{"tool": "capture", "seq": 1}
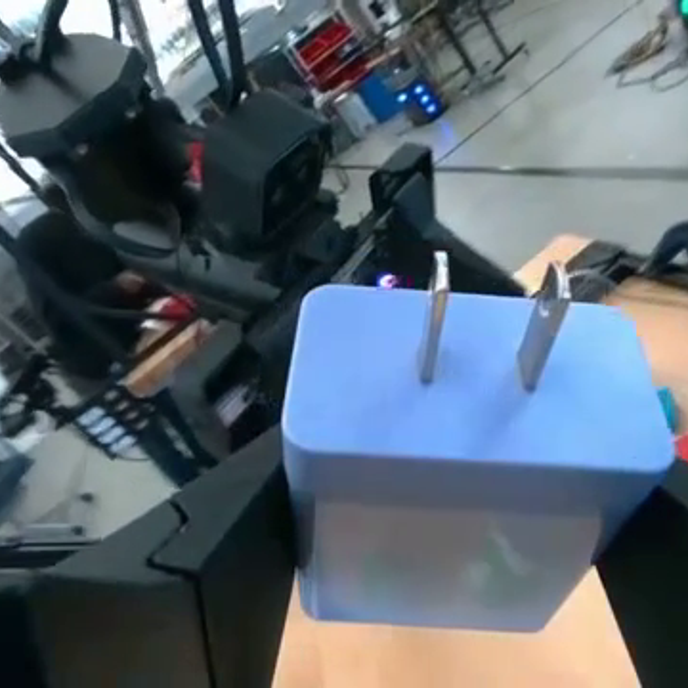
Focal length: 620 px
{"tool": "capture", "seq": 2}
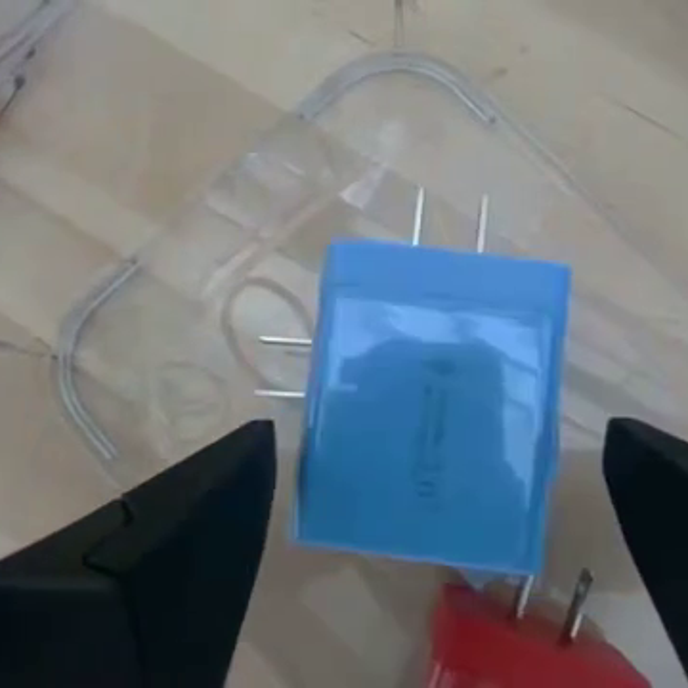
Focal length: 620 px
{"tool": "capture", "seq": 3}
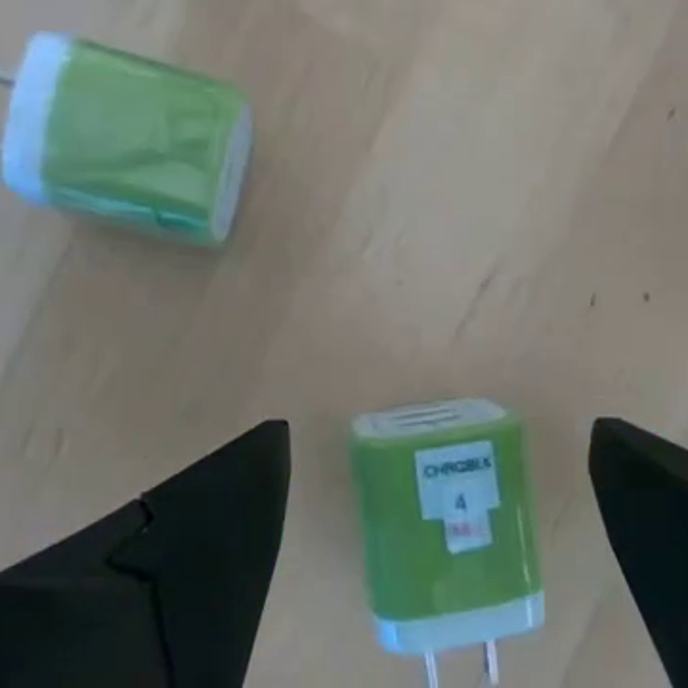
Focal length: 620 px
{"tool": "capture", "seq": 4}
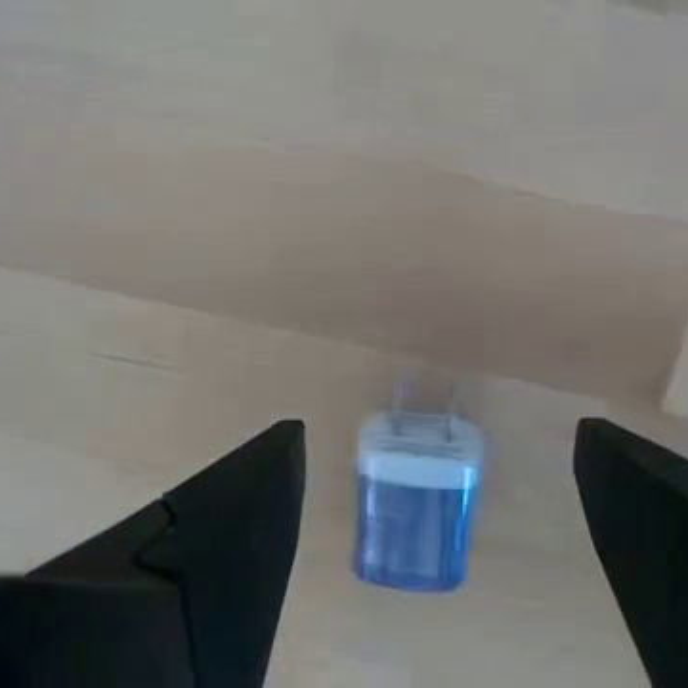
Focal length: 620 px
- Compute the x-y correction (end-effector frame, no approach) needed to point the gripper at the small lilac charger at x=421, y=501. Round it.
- 0 cm to the left; 3 cm down
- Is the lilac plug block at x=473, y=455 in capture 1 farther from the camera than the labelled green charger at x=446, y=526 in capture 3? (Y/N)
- N
